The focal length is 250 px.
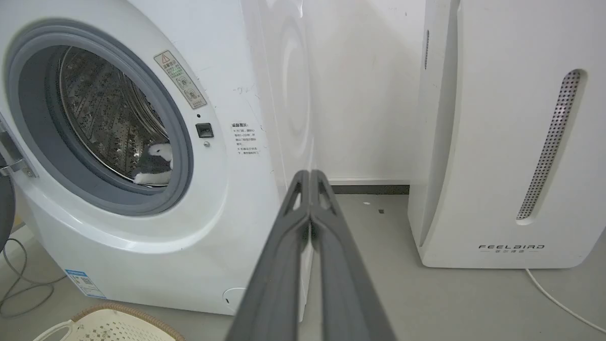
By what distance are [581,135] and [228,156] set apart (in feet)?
1.97

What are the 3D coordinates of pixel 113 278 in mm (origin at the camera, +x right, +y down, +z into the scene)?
(-458, 262, 598)

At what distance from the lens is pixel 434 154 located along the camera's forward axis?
1.723 ft

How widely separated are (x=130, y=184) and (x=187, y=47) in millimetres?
402

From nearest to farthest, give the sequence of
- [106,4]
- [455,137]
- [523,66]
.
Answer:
[106,4] → [523,66] → [455,137]

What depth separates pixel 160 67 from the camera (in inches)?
12.98

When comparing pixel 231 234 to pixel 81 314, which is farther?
pixel 81 314

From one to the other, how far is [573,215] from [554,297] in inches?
8.11

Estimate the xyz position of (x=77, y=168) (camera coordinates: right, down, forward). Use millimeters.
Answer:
(-465, -3, 502)

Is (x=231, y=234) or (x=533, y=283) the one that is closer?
(x=231, y=234)

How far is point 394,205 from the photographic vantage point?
0.90 metres

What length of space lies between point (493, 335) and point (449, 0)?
65.6 cm

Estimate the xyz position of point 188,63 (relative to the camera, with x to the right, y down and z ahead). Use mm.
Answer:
(-141, -133, 302)

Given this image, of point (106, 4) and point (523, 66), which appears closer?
point (106, 4)

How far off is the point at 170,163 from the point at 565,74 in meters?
0.80

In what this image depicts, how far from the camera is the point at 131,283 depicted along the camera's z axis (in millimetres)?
594

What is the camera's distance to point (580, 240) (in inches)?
20.82

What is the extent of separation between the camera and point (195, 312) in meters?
0.63

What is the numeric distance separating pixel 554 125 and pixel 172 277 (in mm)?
806

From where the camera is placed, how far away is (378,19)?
0.68 m

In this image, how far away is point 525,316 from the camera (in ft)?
1.73

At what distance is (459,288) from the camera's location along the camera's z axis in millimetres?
608

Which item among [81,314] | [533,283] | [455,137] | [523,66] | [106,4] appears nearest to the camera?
[106,4]
